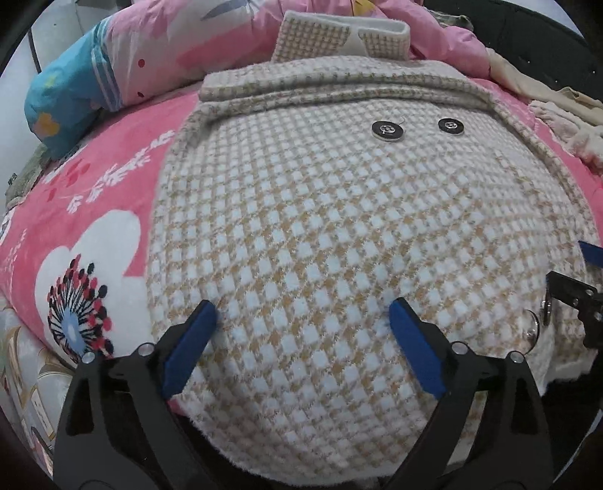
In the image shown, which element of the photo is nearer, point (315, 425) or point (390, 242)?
point (315, 425)

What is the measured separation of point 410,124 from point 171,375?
245 mm

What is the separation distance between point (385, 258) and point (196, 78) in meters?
0.555

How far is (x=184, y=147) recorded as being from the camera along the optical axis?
0.181 meters

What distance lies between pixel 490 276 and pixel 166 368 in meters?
0.156

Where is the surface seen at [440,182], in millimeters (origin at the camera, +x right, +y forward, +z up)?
(94, 136, 40)

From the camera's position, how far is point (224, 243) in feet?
0.425

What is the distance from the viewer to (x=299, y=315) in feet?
0.346

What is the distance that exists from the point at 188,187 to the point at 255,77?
162mm

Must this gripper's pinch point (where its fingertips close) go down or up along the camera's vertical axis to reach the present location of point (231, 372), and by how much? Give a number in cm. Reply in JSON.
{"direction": "down", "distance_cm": 2.9}

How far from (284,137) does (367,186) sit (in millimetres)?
88

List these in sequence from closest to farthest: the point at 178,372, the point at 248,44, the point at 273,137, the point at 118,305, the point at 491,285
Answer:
the point at 178,372
the point at 491,285
the point at 118,305
the point at 273,137
the point at 248,44

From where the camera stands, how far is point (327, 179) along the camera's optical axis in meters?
0.149

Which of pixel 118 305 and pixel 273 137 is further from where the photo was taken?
pixel 273 137

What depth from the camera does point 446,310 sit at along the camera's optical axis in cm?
9.7

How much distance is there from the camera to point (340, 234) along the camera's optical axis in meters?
0.125

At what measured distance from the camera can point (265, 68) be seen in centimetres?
26.2

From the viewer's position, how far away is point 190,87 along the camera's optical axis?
39.1cm

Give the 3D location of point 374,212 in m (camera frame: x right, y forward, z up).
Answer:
(0.042, 0.131, 0.017)

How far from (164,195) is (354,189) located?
134mm

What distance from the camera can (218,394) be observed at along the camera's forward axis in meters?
0.090

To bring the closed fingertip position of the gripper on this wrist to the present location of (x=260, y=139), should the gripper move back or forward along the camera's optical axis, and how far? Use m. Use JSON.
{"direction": "forward", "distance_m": 0.056}

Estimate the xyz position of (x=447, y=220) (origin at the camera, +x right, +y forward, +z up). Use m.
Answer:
(0.088, 0.122, 0.013)

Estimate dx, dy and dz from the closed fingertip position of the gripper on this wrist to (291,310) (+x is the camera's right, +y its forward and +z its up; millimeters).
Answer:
(-5, -23, 2)

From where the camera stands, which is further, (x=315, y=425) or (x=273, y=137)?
(x=273, y=137)

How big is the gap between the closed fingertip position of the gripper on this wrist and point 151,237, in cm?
10.8

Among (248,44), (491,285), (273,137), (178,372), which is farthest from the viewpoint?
(248,44)
